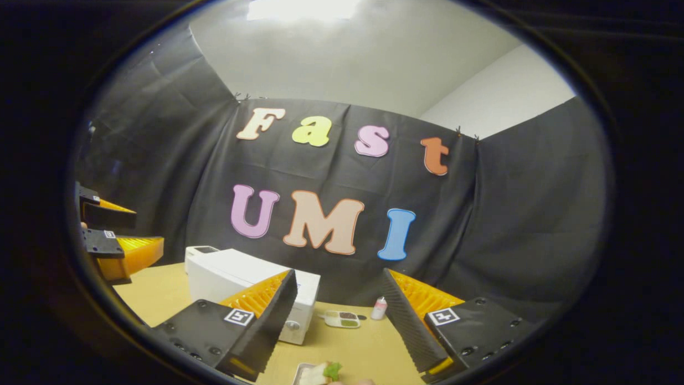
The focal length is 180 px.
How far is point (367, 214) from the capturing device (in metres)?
0.866

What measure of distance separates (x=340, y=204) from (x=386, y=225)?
25.8 centimetres

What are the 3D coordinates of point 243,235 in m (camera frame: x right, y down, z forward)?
(-0.520, 0.255, 0.807)

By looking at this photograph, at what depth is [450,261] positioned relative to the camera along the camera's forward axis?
2.682ft

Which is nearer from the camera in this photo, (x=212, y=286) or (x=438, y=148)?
(x=212, y=286)

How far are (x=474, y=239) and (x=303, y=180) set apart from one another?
100.6cm

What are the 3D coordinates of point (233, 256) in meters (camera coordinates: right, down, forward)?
(-0.439, 0.291, 0.576)

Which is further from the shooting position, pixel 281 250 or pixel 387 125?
pixel 387 125

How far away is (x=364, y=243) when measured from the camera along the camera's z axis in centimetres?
83.3

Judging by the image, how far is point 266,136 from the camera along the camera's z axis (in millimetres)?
942

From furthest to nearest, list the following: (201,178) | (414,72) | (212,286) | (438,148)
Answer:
(414,72), (438,148), (201,178), (212,286)

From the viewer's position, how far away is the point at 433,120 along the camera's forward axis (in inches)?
72.82

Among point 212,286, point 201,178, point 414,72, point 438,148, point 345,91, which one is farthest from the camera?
point 345,91

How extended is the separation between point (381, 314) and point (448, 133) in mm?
1281

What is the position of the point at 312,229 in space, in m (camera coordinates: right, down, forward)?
(-0.143, 0.201, 0.840)

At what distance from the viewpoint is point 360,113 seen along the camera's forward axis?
1028mm

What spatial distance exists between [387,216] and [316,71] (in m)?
2.079

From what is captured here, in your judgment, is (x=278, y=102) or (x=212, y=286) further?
(x=278, y=102)

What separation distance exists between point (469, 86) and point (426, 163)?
5.045 ft

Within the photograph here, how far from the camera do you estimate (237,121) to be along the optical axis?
36.53 inches

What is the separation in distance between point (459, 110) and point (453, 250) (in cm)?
157.8

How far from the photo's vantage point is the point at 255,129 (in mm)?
951

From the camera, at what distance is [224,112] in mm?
910
